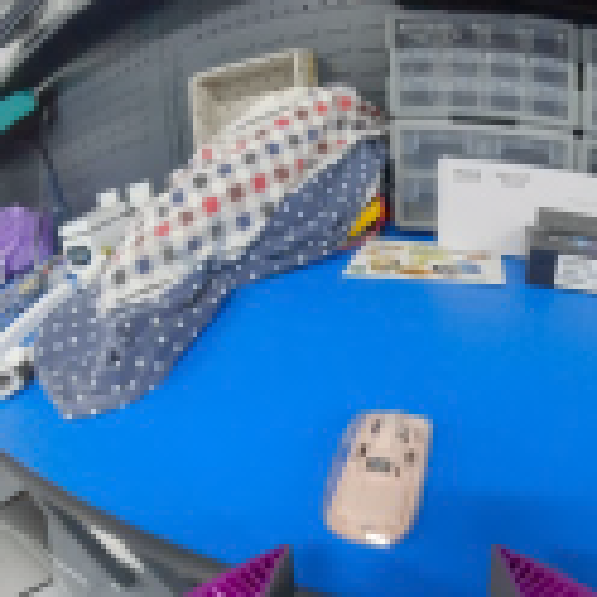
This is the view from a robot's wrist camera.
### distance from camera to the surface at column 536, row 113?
51.4 centimetres

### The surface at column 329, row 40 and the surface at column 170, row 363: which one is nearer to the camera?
The surface at column 170, row 363

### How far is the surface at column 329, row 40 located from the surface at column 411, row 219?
43.2 centimetres

